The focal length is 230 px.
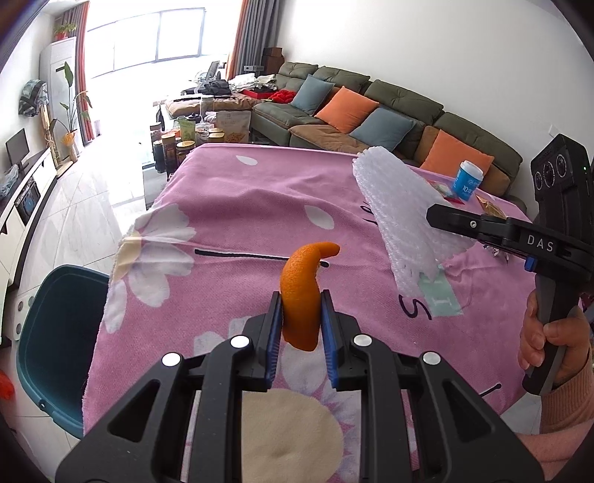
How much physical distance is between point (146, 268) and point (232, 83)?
2940 mm

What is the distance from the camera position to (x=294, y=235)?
0.702 ft

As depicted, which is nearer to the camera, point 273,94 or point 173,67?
point 273,94

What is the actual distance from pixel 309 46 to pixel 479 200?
287.6 cm

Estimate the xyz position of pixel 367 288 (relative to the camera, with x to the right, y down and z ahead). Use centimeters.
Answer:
(5.7, 4.0, 18.2)

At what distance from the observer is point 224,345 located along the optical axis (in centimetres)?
7.4

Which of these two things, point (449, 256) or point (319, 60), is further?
point (319, 60)

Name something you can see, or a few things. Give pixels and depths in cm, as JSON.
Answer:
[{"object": "green sofa", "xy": [405, 108], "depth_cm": 134.8}, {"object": "pink flowered cloth", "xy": [238, 208], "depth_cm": 21.9}]

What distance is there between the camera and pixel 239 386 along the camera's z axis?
6.1 centimetres

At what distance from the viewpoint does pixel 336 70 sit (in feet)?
5.81

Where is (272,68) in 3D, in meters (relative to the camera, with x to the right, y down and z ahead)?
(-0.377, -2.379, 2.523)

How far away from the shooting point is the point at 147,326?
125 millimetres

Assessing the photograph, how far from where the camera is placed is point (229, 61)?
245.2 cm

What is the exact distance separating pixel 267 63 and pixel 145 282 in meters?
3.44

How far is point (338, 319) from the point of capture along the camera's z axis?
95mm

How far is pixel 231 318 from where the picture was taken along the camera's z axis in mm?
145

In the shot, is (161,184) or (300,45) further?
(300,45)

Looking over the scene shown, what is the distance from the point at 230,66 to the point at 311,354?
3614 mm
